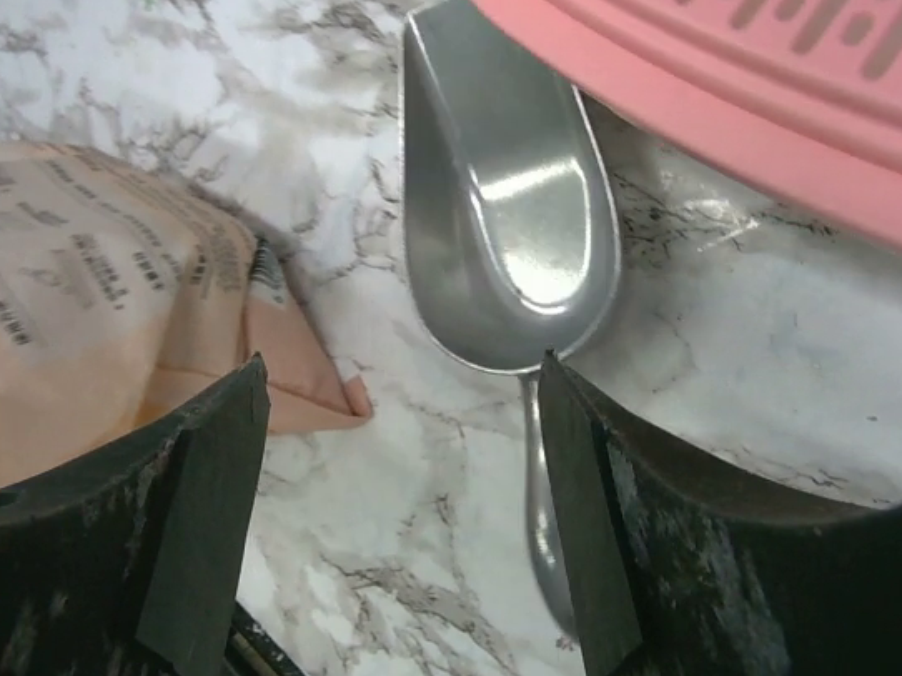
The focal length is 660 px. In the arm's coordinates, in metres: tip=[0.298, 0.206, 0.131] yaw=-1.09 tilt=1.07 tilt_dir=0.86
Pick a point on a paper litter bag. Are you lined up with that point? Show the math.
Paper litter bag: pixel (70, 293)
Where the gripper would land, going straight down: (588, 363)
Error right in the image ≈ -0.144 m
Error up in the image ≈ 0.027 m
Image right, in the arm's axes = (cos(yaw), sin(yaw)) = (cos(-1.09), sin(-1.09)) = (0.462, -0.887)
Image up, in the arm's axes = (-sin(yaw), cos(yaw)) = (0.887, 0.462)
Move = error right × image right + error up × image up = -0.144 × (0.462, -0.887) + 0.027 × (0.887, 0.462) = (-0.043, 0.140) m
Target = tip + move = (0.298, 0.206) + (-0.043, 0.140) = (0.255, 0.346) m
Length of the move = √((-0.043)² + 0.140²) = 0.146 m
Lined up (within 0.02 m)? 0.146 ≥ 0.02, so no
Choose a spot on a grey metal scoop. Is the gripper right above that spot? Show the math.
Grey metal scoop: pixel (511, 215)
Where the gripper would land, going straight down: (588, 363)
Error right in the image ≈ -0.030 m
Error up in the image ≈ 0.060 m
Image right, in the arm's axes = (cos(yaw), sin(yaw)) = (cos(-1.09), sin(-1.09)) = (0.462, -0.887)
Image up, in the arm's axes = (-sin(yaw), cos(yaw)) = (0.887, 0.462)
Move = error right × image right + error up × image up = -0.030 × (0.462, -0.887) + 0.060 × (0.887, 0.462) = (0.039, 0.054) m
Target = tip + move = (0.298, 0.206) + (0.039, 0.054) = (0.337, 0.260) m
Length of the move = √(0.039² + 0.054²) = 0.067 m
Lined up (within 0.02 m)? 0.067 ≥ 0.02, so no
